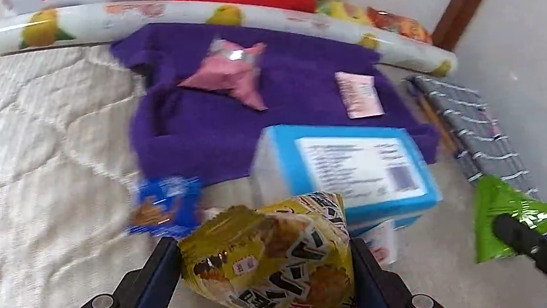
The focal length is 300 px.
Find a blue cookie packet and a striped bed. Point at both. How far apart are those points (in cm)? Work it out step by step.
Blue cookie packet: at (164, 207), depth ≈ 19.3 cm
Striped bed: at (23, 168), depth ≈ 20.9 cm
Difference in the image plane ≈ 15.3 cm
Depth difference = 20.9 - 19.3 = 1.6 cm
Total distance = √(difference in the image plane² + depth difference²) = √(15.3² + 1.6²) = 15.4 cm
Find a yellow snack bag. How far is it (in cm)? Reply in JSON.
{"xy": [282, 266], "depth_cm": 8.5}
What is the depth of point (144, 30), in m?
0.319
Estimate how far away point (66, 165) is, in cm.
22.7
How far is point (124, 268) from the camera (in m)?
0.193
